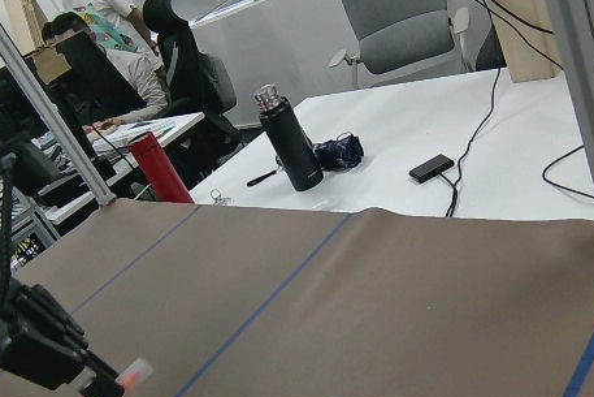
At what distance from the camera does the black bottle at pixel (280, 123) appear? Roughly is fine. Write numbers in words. One hundred twenty-one centimetres
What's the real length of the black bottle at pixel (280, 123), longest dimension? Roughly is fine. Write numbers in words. Twenty-three centimetres
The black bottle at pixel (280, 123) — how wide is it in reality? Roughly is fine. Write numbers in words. Seven centimetres
